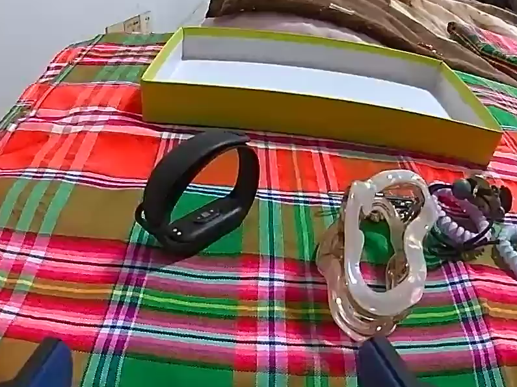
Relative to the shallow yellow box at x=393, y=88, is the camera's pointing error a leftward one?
yes
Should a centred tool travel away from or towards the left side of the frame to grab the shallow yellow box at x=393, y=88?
away from
